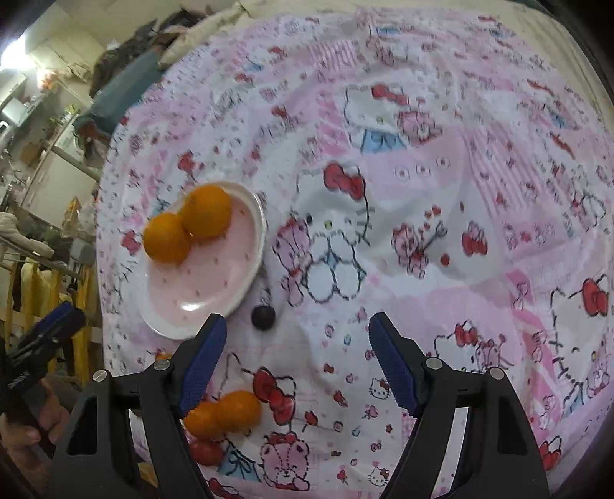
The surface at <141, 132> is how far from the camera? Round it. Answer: 39 cm
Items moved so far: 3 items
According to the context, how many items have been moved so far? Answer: So far, 3 items have been moved.
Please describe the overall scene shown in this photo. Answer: A table is covered with a light cloth printed with pink and red cartoon cat characters and bows. A pale pink plate holding round orange fruits stands on it, with more fruit and a small dark round object nearby. Two black gripper fingers extend into view from the bottom edge.
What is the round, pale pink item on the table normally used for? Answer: Holding or serving food
